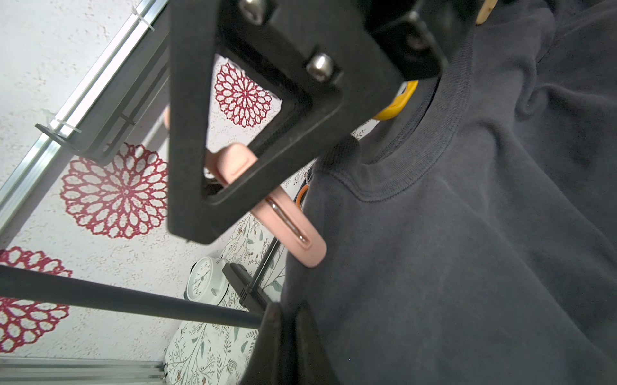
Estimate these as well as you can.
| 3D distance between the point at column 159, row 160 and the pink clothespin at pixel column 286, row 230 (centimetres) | 53.3 |
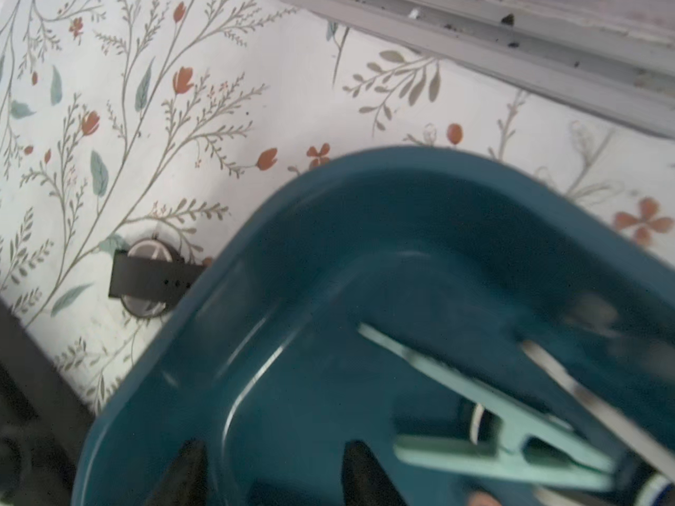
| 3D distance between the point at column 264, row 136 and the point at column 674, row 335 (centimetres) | 15.2 |
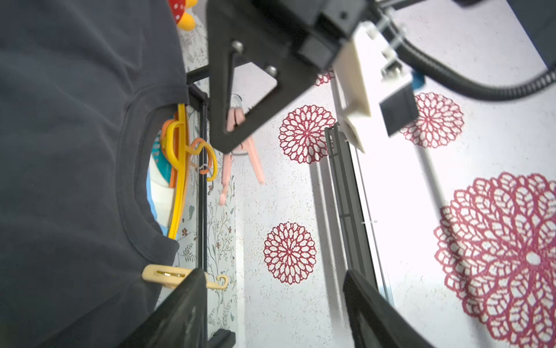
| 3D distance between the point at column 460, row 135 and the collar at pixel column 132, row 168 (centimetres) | 75.7 |
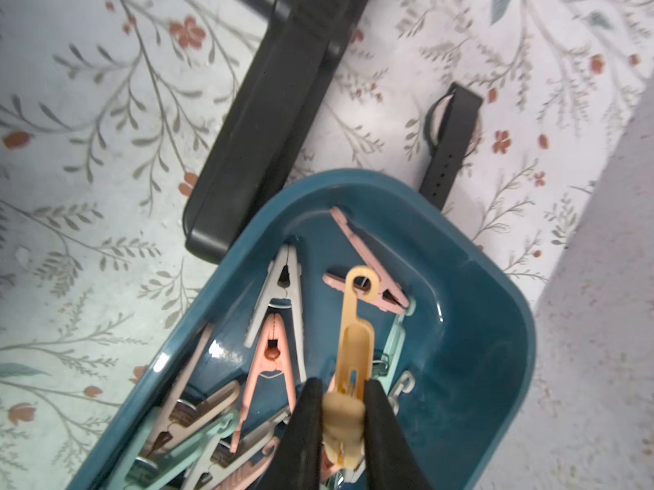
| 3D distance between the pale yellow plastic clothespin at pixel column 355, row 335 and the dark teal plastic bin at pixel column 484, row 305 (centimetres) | 10.8 |
